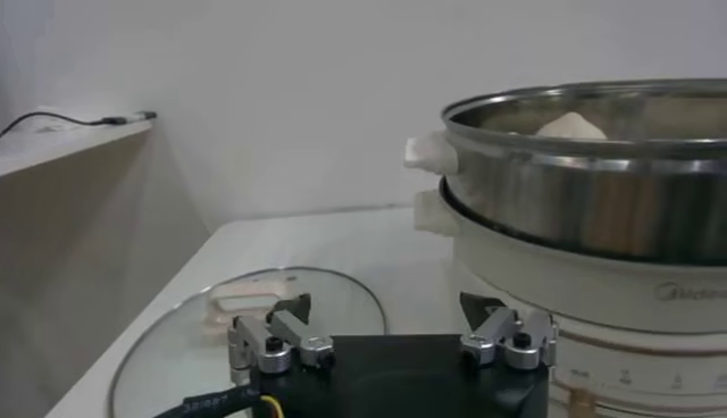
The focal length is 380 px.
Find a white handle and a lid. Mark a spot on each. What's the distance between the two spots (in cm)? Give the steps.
White handle: at (429, 152), depth ≈ 32.0 cm
Lid: at (175, 366), depth ≈ 38.8 cm
Difference in the image plane ≈ 32.9 cm
Depth difference = 38.8 − 32.0 = 6.8 cm
Distance = √(difference in the image plane² + depth difference²) = √(32.9² + 6.8²) = 33.6 cm
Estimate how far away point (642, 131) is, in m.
0.403
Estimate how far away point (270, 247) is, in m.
0.624
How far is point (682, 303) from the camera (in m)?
0.226
